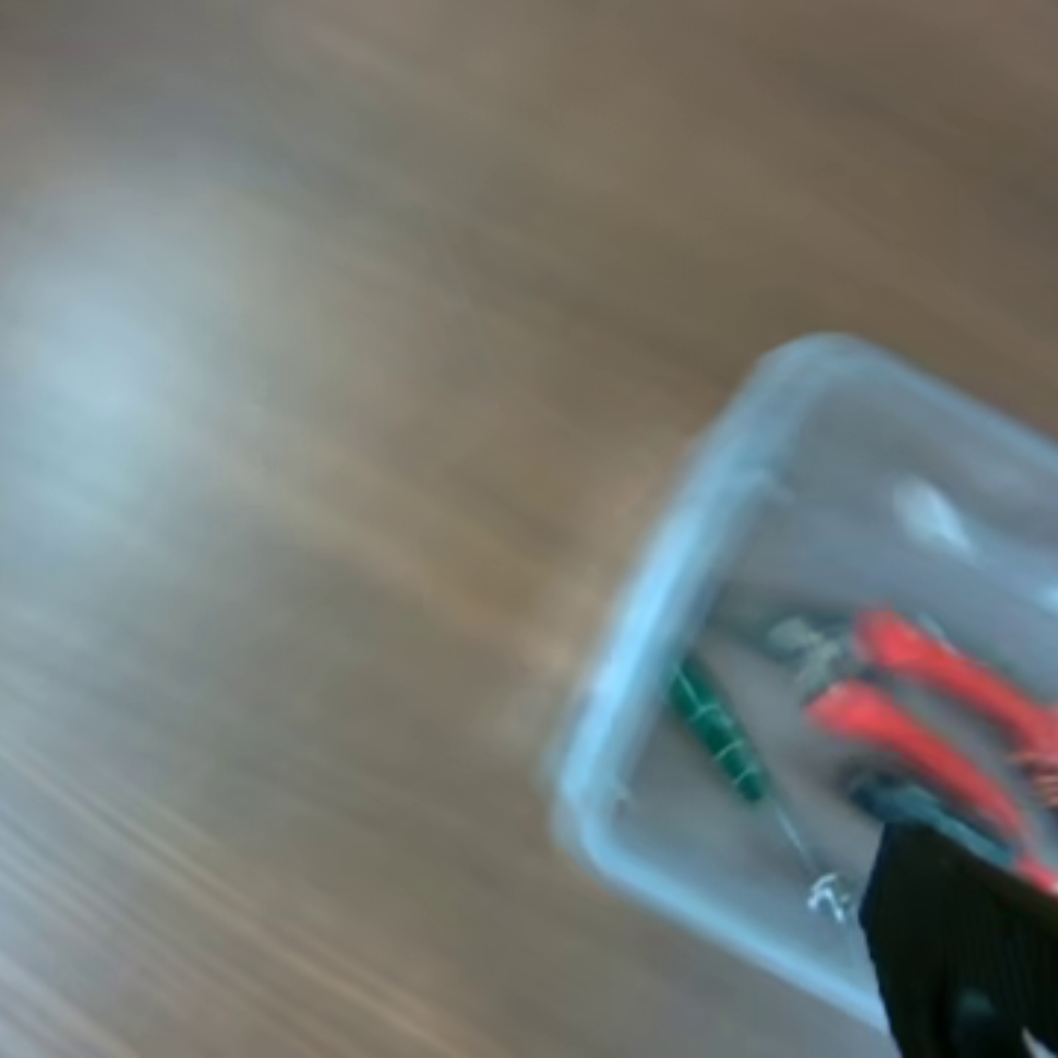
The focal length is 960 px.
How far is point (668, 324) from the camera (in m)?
0.399
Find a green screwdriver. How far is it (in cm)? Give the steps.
Pixel: (695, 692)
Endpoints: (677, 669), (846, 916)
Size in pixels = √((846 − 677)² + (916 − 669)²) = 299 px
Physical size ≈ 12.0 cm
Distance = focal length × physical size / size in pixels = 960 × 12.0 / 299 = 38.5 cm
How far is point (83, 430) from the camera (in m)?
0.377
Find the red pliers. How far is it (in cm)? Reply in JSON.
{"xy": [850, 650], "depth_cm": 39.1}
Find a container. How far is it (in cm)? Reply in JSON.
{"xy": [871, 495], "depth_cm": 39.8}
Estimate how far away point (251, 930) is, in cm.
36.3
